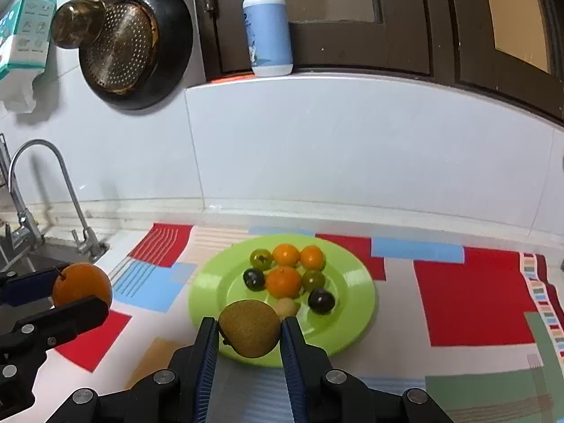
If y coordinates were measured upward from the bottom edge of the photo, which of the kiwi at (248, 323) or the soap bottle at (266, 62) would have the larger y? Answer in JSON. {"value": "the soap bottle"}
If the image were flipped only top to bottom, which side of the large orange at (79, 281) would the kiwi be on, left or right? Answer in JSON. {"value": "right"}
If the soap bottle at (266, 62) is nudged a bit to the left in the camera view, does the horizontal gap between it and the large orange at (79, 281) shrink? Answer in JSON. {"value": "yes"}
